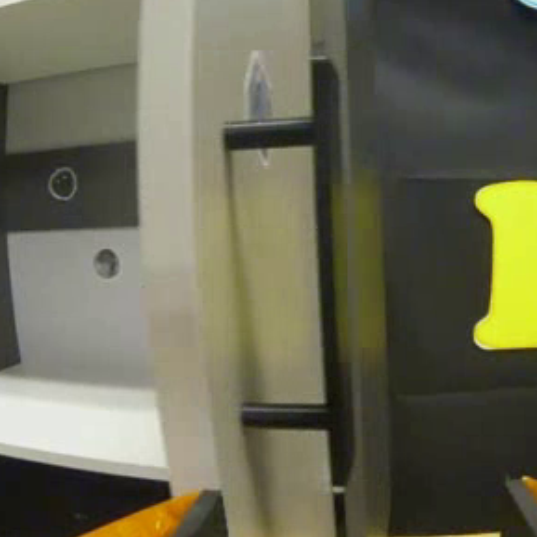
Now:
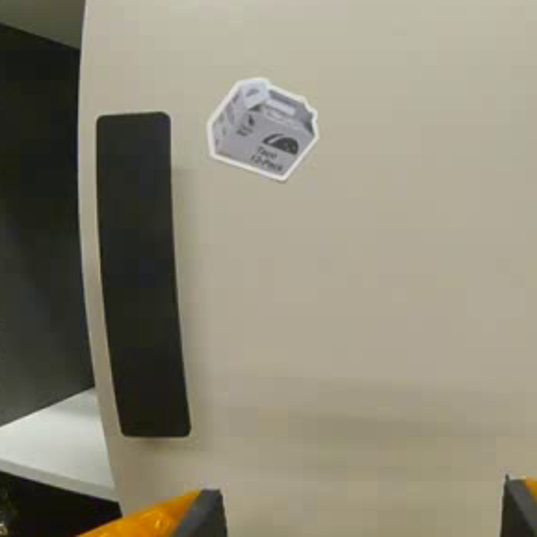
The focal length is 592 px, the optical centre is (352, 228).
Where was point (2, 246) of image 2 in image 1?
out of view
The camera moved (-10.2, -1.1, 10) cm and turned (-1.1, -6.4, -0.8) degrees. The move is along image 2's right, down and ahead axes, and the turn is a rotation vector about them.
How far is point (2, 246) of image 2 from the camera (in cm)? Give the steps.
Match in image 1: out of view, so can't triangulate
Estimated depth ≈ 49.5 cm
